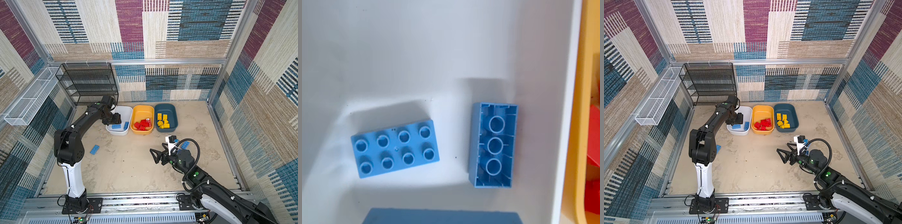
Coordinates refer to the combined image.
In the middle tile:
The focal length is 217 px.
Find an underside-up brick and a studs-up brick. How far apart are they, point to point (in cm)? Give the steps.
Underside-up brick: at (493, 145), depth ≈ 17.7 cm
Studs-up brick: at (395, 148), depth ≈ 16.8 cm
Difference across the image ≈ 7.8 cm
Depth difference = 17.7 - 16.8 = 0.9 cm
Distance = √(difference across the image² + depth difference²) = √(7.8² + 0.9²) = 7.9 cm
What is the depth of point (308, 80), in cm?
12.5
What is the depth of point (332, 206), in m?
0.159
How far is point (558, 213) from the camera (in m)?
0.139
